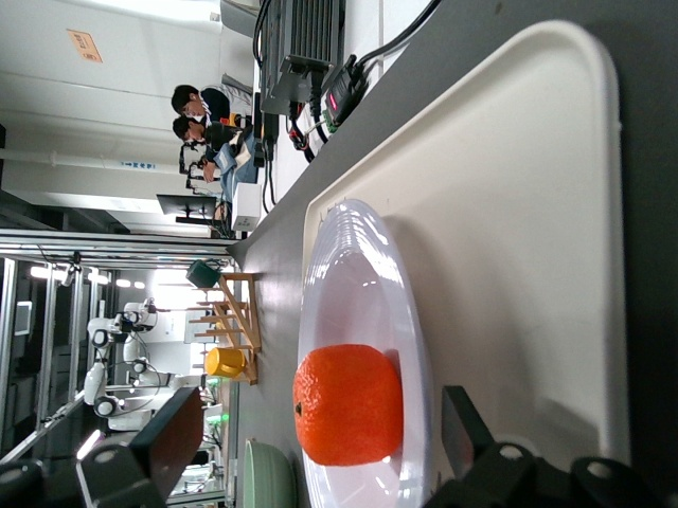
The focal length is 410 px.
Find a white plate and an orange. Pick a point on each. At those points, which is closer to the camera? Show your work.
White plate: at (358, 302), depth: about 30.2 cm
Orange: at (346, 394), depth: about 21.8 cm
Comparison: 21.8 < 30.2
Closer: orange
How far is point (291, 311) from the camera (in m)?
0.585
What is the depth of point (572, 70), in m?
0.135
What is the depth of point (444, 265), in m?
0.204
